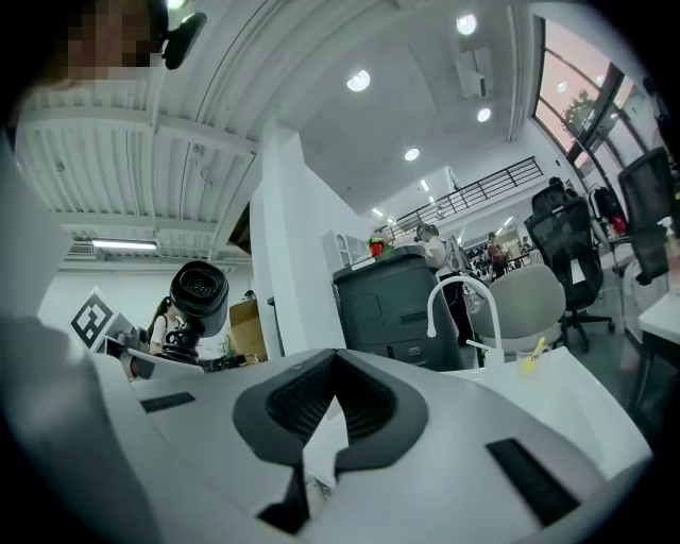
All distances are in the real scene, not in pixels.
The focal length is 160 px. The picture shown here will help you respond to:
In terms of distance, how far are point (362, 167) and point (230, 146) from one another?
506.2 centimetres

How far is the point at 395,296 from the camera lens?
731 millimetres

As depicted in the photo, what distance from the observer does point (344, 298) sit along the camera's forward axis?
912 mm

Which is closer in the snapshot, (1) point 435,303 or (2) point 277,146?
(1) point 435,303

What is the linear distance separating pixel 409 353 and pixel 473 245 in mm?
5884

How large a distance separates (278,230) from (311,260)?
23.9cm

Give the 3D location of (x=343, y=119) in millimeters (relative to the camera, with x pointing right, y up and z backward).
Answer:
(103, 4047, -3418)

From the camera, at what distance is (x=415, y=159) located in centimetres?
474.1

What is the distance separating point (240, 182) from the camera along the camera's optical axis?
5.121 ft

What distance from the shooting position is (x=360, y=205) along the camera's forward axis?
255.14 inches

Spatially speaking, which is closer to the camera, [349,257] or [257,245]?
[257,245]

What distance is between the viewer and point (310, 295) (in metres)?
0.753

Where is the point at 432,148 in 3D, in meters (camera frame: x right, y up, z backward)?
(3.197, 4.147, -4.288)

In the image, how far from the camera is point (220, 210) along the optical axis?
2.056m

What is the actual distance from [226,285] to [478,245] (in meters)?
6.527

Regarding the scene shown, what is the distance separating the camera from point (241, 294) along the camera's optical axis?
385.9 centimetres

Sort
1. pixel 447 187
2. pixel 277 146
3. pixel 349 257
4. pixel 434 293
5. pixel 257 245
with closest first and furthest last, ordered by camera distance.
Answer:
pixel 434 293, pixel 277 146, pixel 257 245, pixel 349 257, pixel 447 187

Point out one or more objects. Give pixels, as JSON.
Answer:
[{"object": "black office chair", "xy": [563, 230]}]
